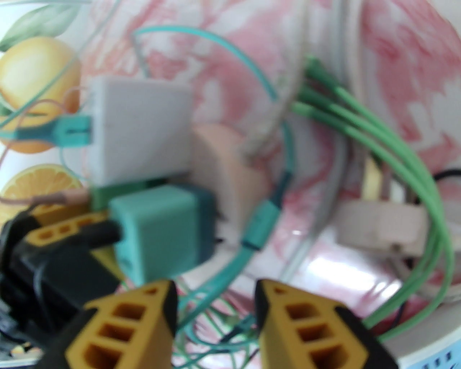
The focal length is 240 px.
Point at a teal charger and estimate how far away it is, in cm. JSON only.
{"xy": [167, 223], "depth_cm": 9.6}
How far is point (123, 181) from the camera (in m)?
0.103
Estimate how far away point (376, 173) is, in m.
0.070
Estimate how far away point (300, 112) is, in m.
0.098
